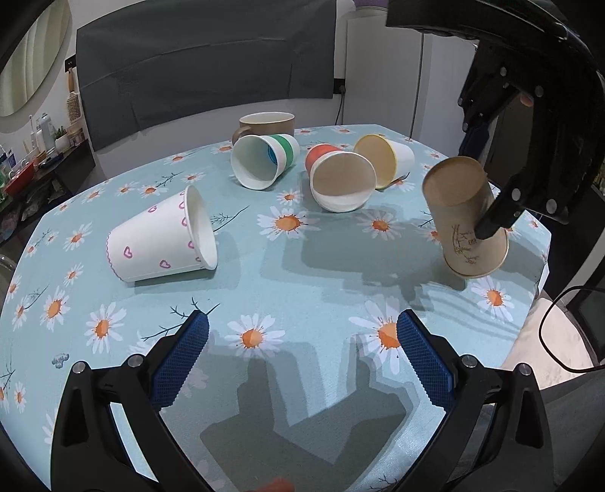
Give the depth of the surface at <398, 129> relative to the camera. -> around 83.0 cm
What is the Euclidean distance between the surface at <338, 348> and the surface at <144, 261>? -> around 16.0 cm
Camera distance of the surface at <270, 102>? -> around 89.8 cm
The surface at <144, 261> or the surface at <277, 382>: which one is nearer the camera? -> the surface at <277, 382>
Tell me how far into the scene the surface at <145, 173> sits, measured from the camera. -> around 36.5 cm
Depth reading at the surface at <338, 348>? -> around 14.9 cm
